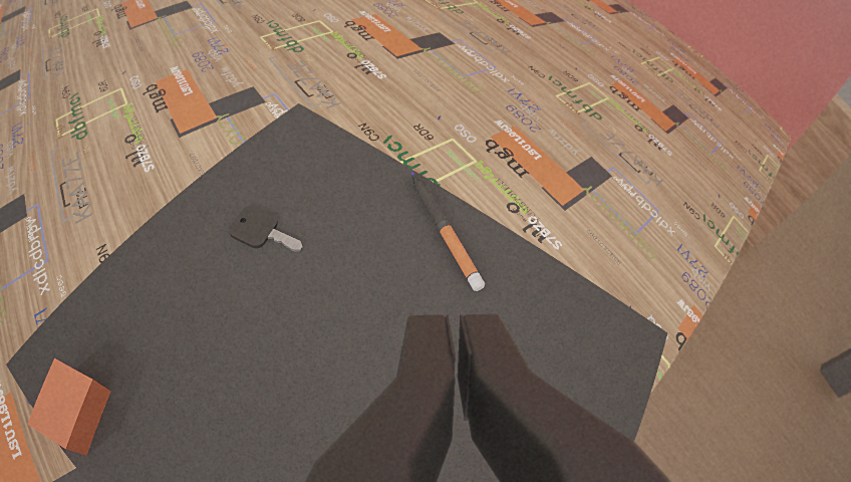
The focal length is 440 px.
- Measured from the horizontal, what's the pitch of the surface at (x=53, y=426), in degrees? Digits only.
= 0
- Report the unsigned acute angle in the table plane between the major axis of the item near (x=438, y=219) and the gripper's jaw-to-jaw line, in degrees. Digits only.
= 65
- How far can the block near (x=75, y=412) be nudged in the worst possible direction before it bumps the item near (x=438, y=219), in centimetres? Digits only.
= 21
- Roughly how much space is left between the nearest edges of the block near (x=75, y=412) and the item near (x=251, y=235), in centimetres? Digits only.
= 12
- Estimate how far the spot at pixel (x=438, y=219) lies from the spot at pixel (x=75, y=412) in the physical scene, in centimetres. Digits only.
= 24
